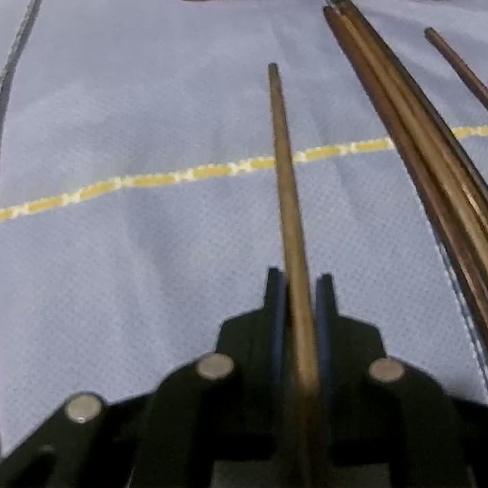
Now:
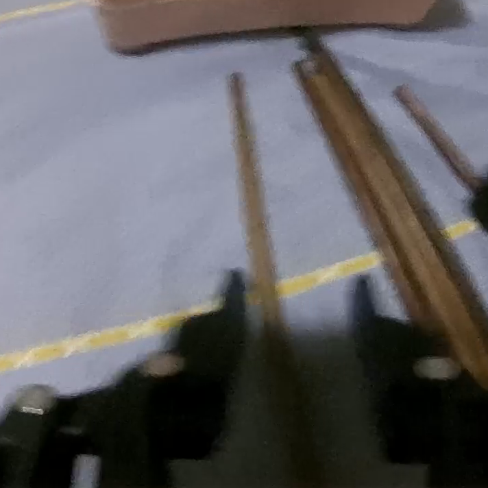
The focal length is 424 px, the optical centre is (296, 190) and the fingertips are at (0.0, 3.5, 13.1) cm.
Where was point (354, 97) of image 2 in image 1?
[373, 33]
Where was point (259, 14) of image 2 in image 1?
out of view
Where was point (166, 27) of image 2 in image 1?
out of view
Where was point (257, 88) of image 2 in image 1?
[293, 24]
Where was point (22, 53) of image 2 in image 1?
out of view
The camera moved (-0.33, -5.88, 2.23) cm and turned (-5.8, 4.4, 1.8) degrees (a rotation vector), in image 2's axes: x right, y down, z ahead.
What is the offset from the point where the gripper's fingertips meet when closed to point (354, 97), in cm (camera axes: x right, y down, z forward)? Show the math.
Same point in image 1: (373, 33)
Lens distortion: too large to triangulate
Estimated depth ≈ 16.4 cm
Right of the camera = (x - centre x) × depth / focal length = (354 - 296) × 16.4 / 424 = 2.2 cm
Down from the camera = (y - centre y) × depth / focal length = (97 - 190) × 16.4 / 424 = -3.6 cm
From the fingertips = (right, down, depth) - fingertips = (2.2, -3.6, 16.4) - (0.0, 3.5, 13.1) = (2.2, -7.1, 3.3) cm
Between the fingers? no
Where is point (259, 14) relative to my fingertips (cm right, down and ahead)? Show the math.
Same point in image 1: out of view, so can't triangulate
Estimated depth ≈ 16.2 cm
Right of the camera ≈ -1.5 cm
Down from the camera ≈ -7.2 cm
From the fingertips = (right, down, depth) - fingertips = (-1.5, -7.2, 16.2) - (0.0, 3.5, 13.1) = (-1.5, -10.7, 3.1) cm
Between the fingers? no
